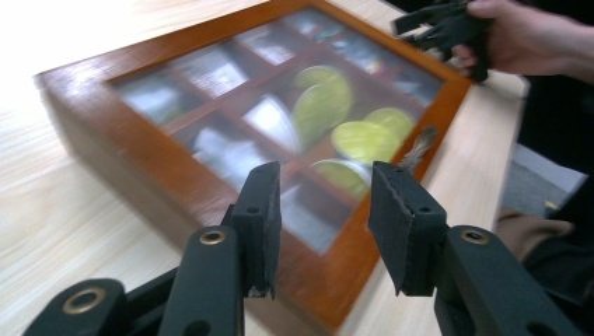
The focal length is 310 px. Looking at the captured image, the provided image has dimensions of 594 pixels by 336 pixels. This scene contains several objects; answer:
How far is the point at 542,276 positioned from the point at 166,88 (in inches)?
15.49

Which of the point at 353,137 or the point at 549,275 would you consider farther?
the point at 549,275

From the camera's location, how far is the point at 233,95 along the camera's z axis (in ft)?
0.679

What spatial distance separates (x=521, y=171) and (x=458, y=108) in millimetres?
1660

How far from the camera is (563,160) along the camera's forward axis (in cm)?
126.5

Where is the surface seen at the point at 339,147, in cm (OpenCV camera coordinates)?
(2.8, -1.4, 20.2)

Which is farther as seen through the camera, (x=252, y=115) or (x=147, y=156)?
(x=252, y=115)

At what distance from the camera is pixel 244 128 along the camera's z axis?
19.1cm

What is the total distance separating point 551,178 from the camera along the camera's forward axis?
5.212 feet

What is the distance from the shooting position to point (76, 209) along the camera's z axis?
177mm

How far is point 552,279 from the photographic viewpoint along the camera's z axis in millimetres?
307

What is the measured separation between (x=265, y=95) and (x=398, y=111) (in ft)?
0.356

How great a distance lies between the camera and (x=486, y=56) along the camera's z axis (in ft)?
1.307

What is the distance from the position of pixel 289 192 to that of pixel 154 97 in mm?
103

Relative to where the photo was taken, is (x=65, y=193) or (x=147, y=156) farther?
(x=65, y=193)

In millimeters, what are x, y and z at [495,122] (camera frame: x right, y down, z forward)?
(253, -59, 385)

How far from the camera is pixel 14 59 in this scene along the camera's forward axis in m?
0.235

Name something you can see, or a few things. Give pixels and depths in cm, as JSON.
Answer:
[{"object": "box", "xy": [84, 119], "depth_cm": 15.3}, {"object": "small metal latch", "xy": [420, 143], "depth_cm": 20.6}]
